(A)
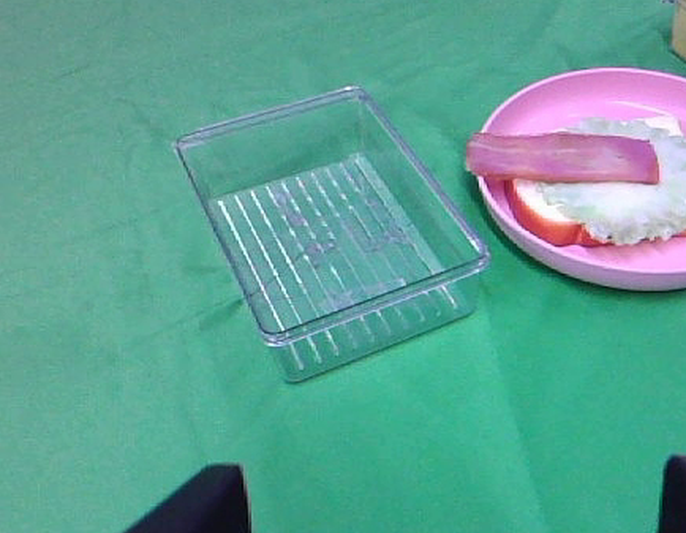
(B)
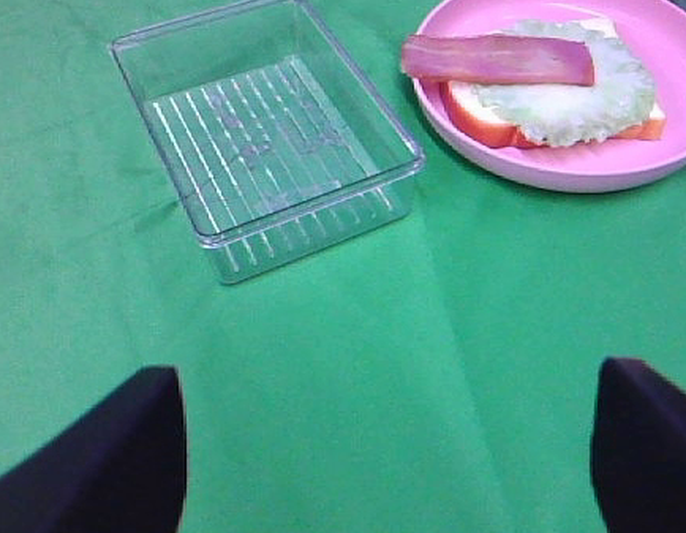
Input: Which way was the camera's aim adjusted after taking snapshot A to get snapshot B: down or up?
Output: down
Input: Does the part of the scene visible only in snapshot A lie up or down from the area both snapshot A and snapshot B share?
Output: up
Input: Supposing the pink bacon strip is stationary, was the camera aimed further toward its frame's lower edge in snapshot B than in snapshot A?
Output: yes
